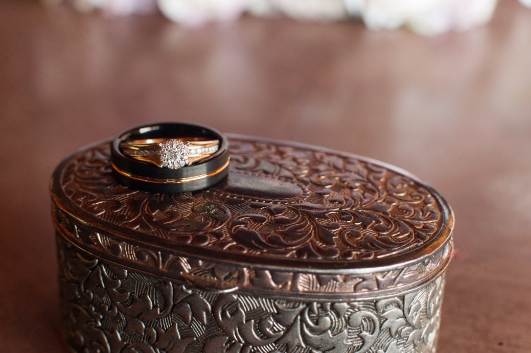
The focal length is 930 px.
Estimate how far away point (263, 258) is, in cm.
15.5
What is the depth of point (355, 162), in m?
0.19
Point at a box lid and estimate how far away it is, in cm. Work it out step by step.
Position in the image: (264, 225)
Edges: (54, 212), (449, 234)
Size in the image = √((449 - 54)² + (234 - 212)²) = 396 px
Physical size ≈ 7.0 cm
Distance from the camera = focal length · physical size / size in the image = 930 · 7.0 / 396 = 16.4 cm
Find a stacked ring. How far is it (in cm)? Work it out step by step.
Position in the image: (169, 158)
Edges: (111, 159), (228, 157)
Size in the image = √((228 - 111)² + (159 - 157)²) = 117 px
Physical size ≈ 2.2 cm
Distance from the camera = focal length · physical size / size in the image = 930 · 2.2 / 117 = 17.5 cm
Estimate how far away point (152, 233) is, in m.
0.16
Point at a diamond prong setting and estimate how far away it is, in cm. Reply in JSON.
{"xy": [174, 154], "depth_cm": 17.1}
